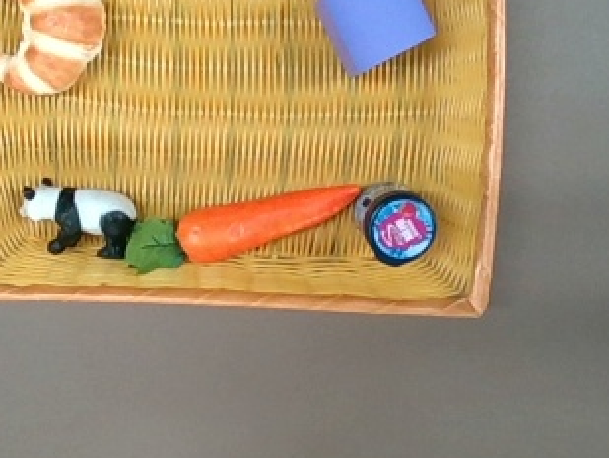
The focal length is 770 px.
If I'm looking through this camera, how far away is the spot at (93, 22)? Roughly is fine. -> About 55 centimetres from the camera.
Tell me the distance from the viewpoint to the spot at (54, 0). Roughly is fine. -> Close to 53 centimetres.
Let me check the distance from the spot at (93, 22) to the spot at (464, 220). Roughly is fine. -> 31 centimetres or so.
does the camera sit more than 50 centimetres from the spot at (113, 451)
(Y/N) -> Y.
Estimate the camera's range to the spot at (491, 172). Roughly is fine. -> Somewhere near 55 centimetres.
